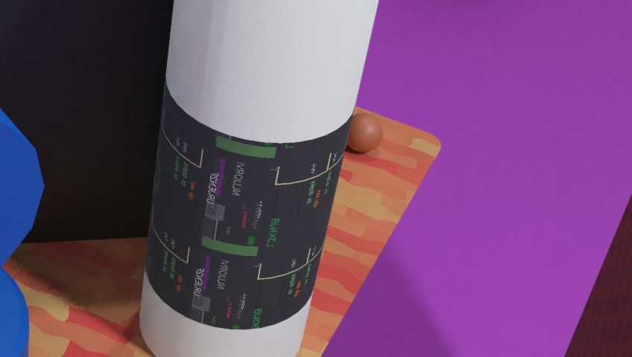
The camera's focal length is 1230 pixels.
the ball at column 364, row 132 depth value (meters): 0.79
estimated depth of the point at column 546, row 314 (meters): 1.86
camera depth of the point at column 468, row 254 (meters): 1.94
